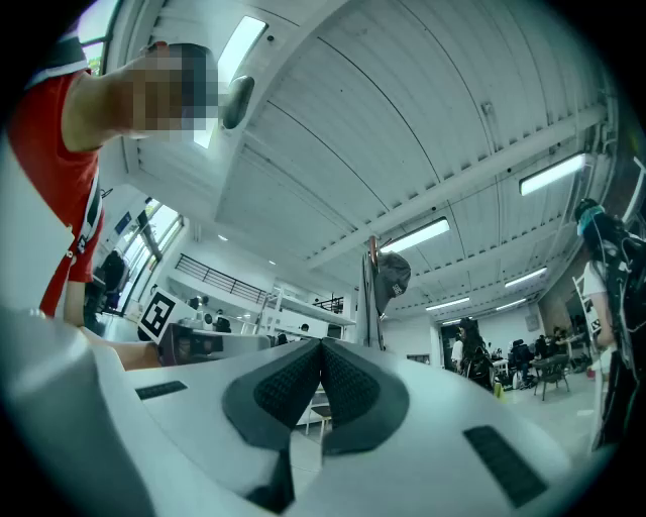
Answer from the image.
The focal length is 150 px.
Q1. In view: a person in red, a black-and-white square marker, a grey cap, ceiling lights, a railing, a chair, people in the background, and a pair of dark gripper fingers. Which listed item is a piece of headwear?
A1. Cap

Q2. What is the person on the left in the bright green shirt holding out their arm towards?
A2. The shirt of the person on the left is red, not bright green.

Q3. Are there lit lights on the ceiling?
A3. Yes, several long lights are lit on the ceiling.

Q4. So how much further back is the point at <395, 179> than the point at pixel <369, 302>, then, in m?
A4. Approx. 1.10 meters

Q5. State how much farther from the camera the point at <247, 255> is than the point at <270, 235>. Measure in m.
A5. Approx. 5.22 meters

